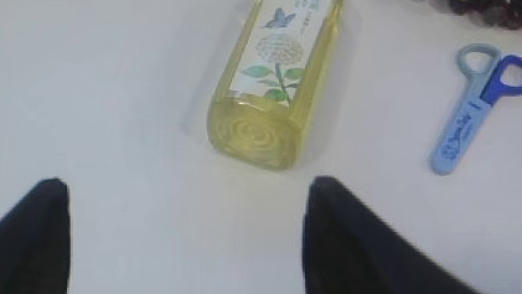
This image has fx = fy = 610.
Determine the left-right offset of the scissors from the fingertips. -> 213 mm right
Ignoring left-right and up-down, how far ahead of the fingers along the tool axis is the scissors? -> 292 mm
